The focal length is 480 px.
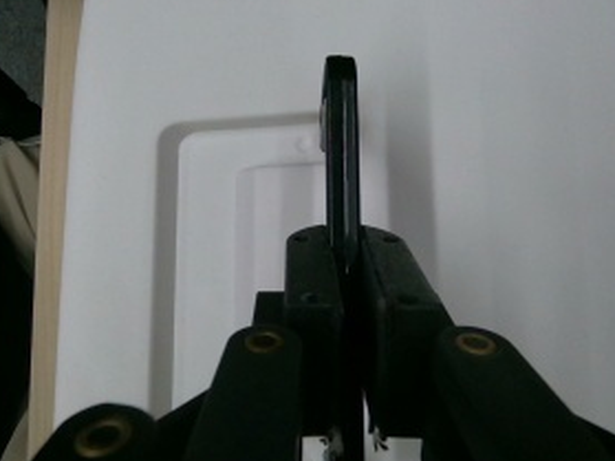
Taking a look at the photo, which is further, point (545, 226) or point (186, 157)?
point (186, 157)

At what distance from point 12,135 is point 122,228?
39.2cm

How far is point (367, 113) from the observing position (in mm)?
133

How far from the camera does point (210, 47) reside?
0.148 meters

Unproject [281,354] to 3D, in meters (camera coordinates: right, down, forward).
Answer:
(-0.004, 0.017, 0.067)

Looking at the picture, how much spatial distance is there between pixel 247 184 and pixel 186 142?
1.08 inches

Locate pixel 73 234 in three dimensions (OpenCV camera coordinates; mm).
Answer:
(-73, 1, 147)

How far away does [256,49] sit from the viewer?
0.473 ft

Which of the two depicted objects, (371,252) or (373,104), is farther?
(373,104)

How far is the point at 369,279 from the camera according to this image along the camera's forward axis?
3.31 inches

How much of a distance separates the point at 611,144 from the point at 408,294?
74mm

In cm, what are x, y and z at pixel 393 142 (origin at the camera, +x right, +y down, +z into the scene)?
(2.3, -2.4, 13.0)

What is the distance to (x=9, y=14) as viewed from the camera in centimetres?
109.3

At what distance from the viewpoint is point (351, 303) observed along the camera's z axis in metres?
0.089

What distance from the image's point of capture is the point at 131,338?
135 millimetres

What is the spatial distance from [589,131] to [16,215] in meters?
0.421

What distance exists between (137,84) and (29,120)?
42.4cm

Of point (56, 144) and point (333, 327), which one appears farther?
point (56, 144)

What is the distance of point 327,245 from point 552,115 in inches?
2.73

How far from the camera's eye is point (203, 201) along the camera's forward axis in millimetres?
144

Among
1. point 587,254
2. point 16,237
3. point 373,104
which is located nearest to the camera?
point 587,254

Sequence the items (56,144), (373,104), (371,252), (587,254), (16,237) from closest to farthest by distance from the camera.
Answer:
(371,252) < (587,254) < (373,104) < (56,144) < (16,237)

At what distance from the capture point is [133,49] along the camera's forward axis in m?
0.156
